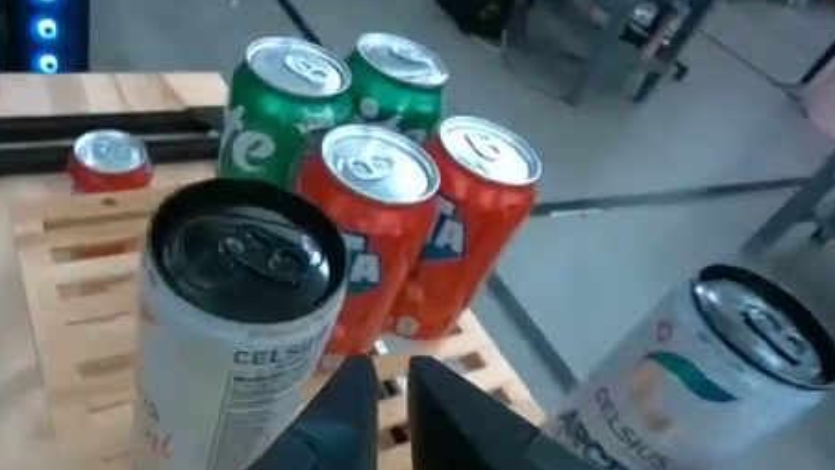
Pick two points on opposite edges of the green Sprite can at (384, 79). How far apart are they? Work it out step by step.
Actual span ≈ 5.3 cm
Opposite edges: (351, 67), (441, 101)
Apparent span = √((441 - 351)² + (101 - 67)²) = 96 px
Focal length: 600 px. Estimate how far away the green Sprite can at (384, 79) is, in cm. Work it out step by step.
Distance = focal length × actual span / apparent span = 600 × 5.3 / 96 = 33.1 cm
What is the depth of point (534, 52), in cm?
336.8
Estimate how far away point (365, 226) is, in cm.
25.0
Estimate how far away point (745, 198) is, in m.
2.866
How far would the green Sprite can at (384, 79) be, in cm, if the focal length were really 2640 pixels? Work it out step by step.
Distance = focal length × actual span / apparent span = 2640 × 5.3 / 96 = 145.8 cm
